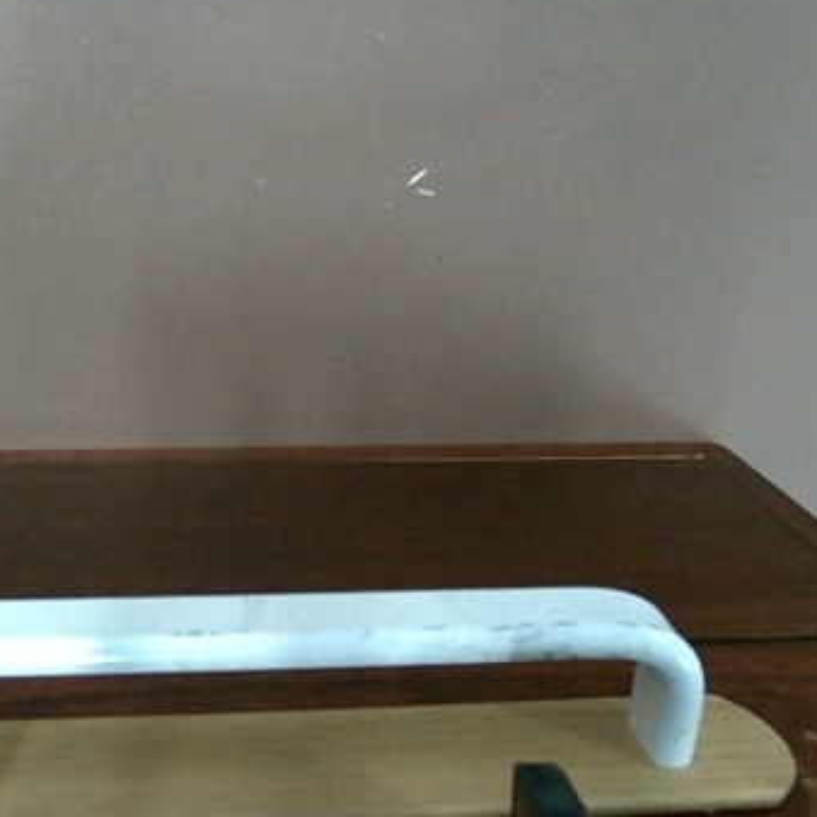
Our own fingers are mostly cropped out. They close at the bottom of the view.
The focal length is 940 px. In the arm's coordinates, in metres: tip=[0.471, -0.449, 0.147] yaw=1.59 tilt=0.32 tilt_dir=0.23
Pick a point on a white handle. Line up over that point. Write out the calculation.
White handle: at (366, 629)
Going straight down, the gripper lands at: (236, 814)
Error right in the image ≈ 0.023 m
Error up in the image ≈ 0.037 m
Image right, in the arm's axes = (cos(yaw), sin(yaw)) = (cos(1.59), sin(1.59)) = (-0.019, 1.000)
Image up, in the arm's axes = (-sin(yaw), cos(yaw)) = (-1.000, -0.019)
Move = error right × image right + error up × image up = 0.023 × (-0.019, 1.000) + 0.037 × (-1.000, -0.019) = (-0.037, 0.022) m
Target = tip + move = (0.471, -0.449) + (-0.037, 0.022) = (0.434, -0.427) m
Length of the move = √((-0.037)² + 0.022²) = 0.043 m
Lined up already (within 0.02 m)? 0.043 ≥ 0.02, so no
